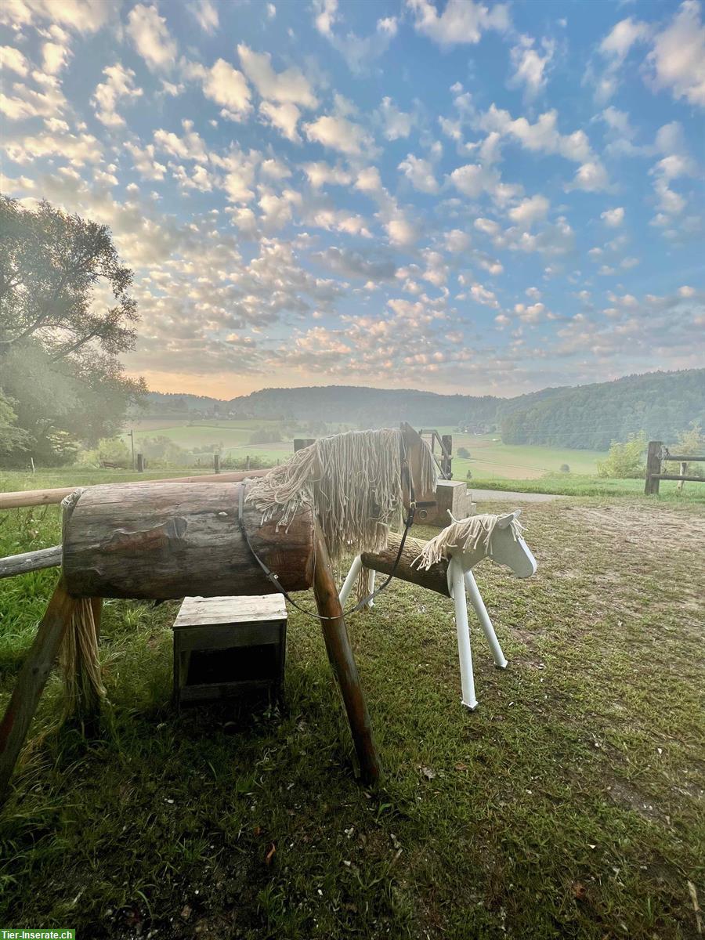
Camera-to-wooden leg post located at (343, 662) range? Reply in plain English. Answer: In camera coordinates, the wooden leg post located at (343, 662) has a depth of 4.5 ft.
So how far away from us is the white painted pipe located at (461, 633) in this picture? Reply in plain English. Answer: The white painted pipe located at (461, 633) has a depth from the camera of 5.8 ft.
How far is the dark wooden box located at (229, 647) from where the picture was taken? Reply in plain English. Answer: Looking through the camera, the dark wooden box located at (229, 647) is about 5.4 ft away.
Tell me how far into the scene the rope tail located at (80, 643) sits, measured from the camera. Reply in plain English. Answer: The camera sees the rope tail located at (80, 643) at a depth of 5.0 ft.
